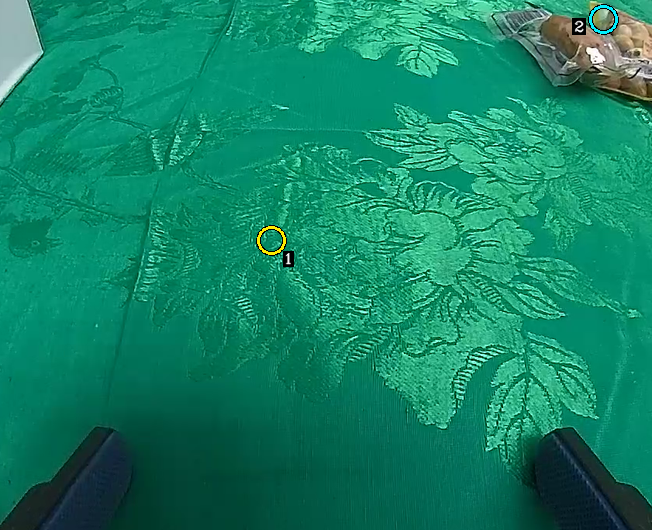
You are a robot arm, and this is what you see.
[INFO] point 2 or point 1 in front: Point 1
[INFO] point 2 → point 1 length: 11.6 inches
